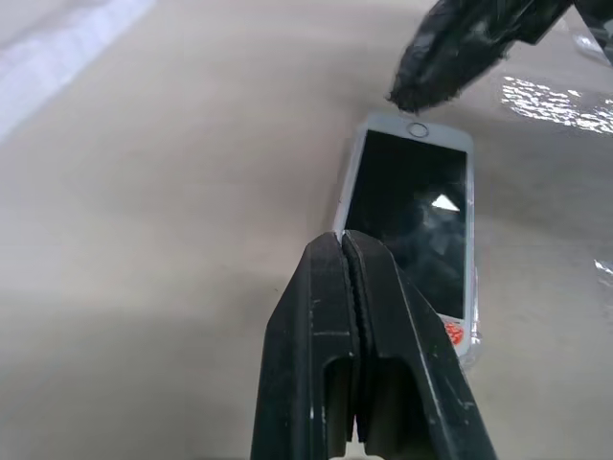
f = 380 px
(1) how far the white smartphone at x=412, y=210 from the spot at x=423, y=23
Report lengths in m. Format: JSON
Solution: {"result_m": 0.075}
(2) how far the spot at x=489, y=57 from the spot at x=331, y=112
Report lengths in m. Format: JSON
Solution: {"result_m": 0.081}
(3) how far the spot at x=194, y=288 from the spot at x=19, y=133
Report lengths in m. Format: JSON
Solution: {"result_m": 0.121}
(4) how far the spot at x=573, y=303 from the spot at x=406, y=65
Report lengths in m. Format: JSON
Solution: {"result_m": 0.115}
